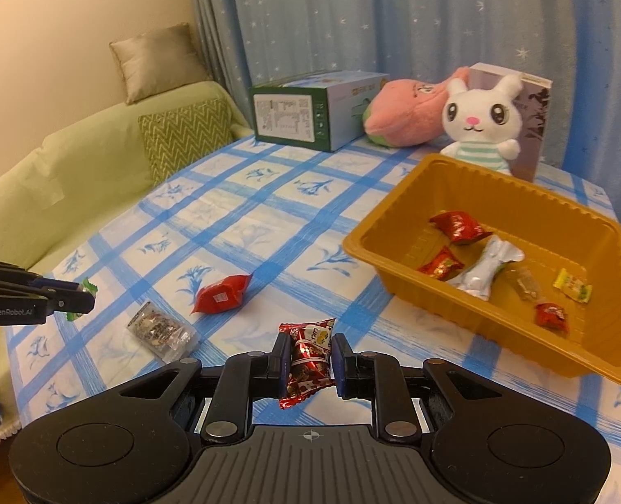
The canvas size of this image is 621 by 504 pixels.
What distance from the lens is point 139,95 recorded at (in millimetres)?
1124

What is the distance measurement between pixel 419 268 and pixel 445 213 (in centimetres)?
8.2

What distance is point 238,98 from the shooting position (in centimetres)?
138.2

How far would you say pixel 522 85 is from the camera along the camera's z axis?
313 mm

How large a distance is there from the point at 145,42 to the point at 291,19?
78.9cm

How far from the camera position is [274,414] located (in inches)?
8.34

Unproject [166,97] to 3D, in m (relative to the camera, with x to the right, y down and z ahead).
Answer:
(-0.658, -0.717, 1.174)

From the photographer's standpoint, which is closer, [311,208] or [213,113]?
[311,208]

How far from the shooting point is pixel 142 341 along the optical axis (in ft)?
0.839

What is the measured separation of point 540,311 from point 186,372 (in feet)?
0.981

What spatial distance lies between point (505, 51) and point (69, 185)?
5.115 feet

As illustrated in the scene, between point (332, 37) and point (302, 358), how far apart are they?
97.2cm

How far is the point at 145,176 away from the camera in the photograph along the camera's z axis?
4.079 ft

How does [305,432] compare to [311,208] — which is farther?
[311,208]

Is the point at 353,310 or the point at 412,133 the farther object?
the point at 412,133

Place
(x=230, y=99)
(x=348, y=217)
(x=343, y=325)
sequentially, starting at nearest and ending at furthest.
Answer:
(x=343, y=325) → (x=348, y=217) → (x=230, y=99)

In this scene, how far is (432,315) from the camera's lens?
0.265 m

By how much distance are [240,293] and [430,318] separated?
0.178m

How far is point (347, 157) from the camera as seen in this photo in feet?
1.754

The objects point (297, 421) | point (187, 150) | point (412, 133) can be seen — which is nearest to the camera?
point (297, 421)

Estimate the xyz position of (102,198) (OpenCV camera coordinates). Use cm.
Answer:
(-93.8, -25.6, 114.8)

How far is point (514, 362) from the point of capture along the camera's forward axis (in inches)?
8.33

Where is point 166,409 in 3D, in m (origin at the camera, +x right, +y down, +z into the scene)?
(-0.033, 0.036, 0.059)
